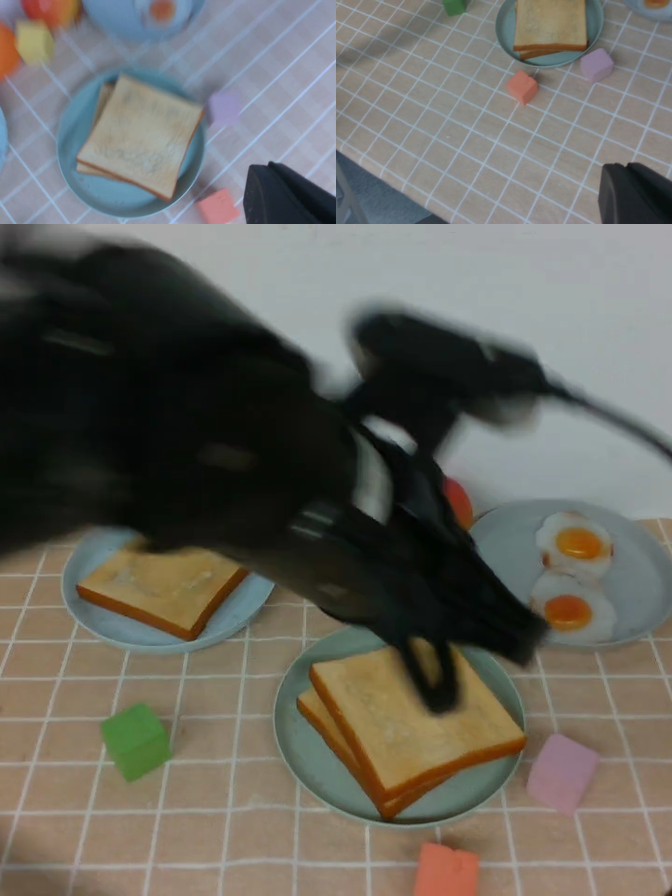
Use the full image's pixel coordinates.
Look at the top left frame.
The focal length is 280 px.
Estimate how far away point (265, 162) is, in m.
0.352
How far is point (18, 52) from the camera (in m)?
0.355
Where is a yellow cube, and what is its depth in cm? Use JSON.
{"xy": [34, 42], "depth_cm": 35.1}
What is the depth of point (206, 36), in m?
0.393
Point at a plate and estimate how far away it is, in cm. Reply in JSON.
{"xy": [79, 177], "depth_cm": 33.3}
